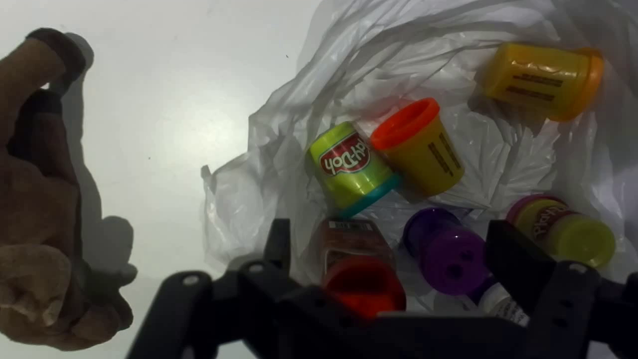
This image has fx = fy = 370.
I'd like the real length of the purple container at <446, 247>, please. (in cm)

6.8 cm

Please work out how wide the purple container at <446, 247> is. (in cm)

4.1 cm

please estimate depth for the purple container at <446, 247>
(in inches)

9.2 in

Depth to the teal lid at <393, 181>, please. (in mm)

240 mm

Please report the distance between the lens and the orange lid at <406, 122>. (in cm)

24.9 cm

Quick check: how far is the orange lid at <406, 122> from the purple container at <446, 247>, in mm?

86 mm

